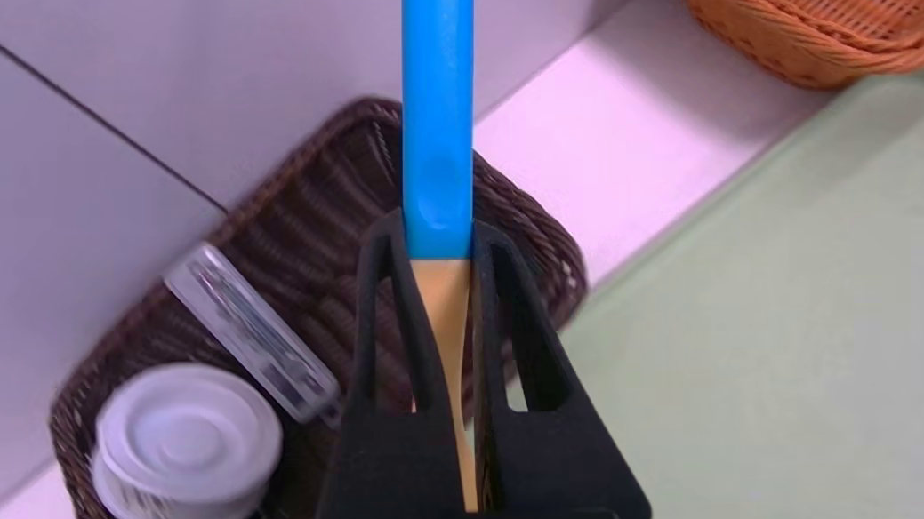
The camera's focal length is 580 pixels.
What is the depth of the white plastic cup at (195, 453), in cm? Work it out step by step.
Actual size ≈ 10.6 cm
Edge pixels: (95, 437), (276, 467)
Size in the image = √((276 - 95)² + (467 - 437)²) = 183 px
Distance = focal length · actual size / size in the image = 580 · 10.6 / 183 = 33.6 cm
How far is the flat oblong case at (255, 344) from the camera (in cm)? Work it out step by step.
Actual size ≈ 3.7 cm
Edge pixels: (238, 361), (282, 320)
Size in the image = √((282 - 238)² + (361 - 320)²) = 60 px
Distance = focal length · actual size / size in the image = 580 · 3.7 / 60 = 35.8 cm
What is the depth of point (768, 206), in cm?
36.1
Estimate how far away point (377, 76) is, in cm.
36.6
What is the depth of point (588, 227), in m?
0.40
